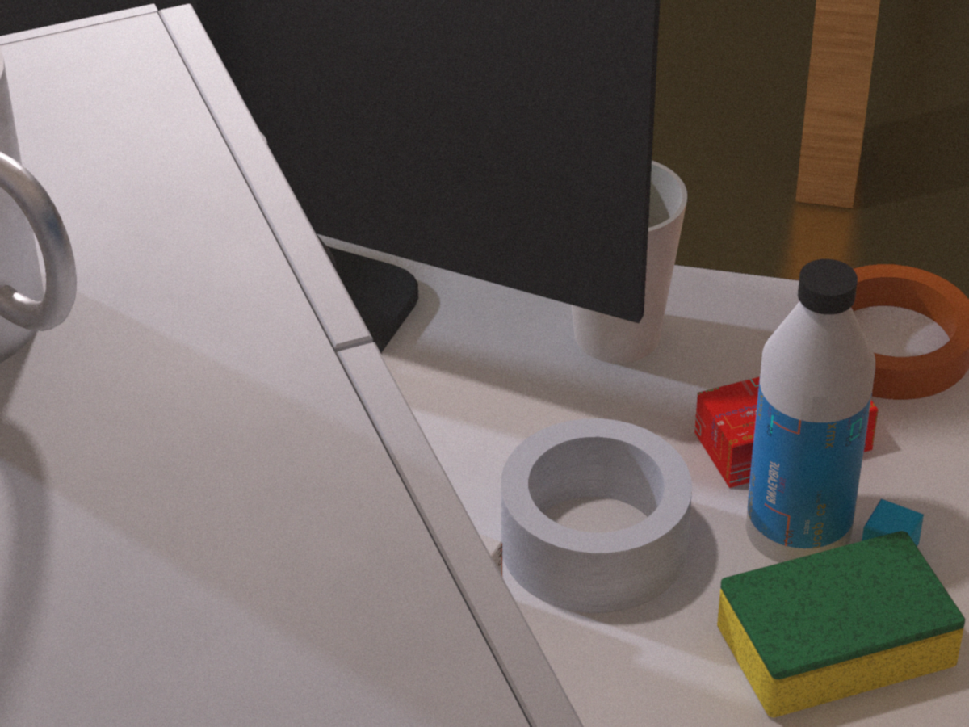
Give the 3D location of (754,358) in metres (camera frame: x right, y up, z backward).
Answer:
(0.168, 0.003, -1.440)

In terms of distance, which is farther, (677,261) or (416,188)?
(677,261)

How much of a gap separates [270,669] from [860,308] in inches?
33.29

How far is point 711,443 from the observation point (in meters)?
1.366

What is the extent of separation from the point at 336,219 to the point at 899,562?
0.383 m

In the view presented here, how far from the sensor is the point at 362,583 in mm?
721

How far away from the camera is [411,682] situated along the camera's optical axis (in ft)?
2.266

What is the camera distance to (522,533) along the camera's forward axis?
49.98 inches

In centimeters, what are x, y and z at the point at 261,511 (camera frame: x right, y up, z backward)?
(-7.2, -4.8, -74.4)

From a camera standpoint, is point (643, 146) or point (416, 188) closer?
point (643, 146)

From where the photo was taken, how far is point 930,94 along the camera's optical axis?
10.081 feet

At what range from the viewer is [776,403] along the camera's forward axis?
123.9 centimetres

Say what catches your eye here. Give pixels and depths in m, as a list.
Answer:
- sponge (839, 623): 1.226 m

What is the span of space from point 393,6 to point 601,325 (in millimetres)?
268

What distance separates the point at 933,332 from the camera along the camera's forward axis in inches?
57.38

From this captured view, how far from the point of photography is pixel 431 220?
1334mm

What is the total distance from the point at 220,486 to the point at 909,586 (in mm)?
589

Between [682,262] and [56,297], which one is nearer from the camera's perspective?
[56,297]
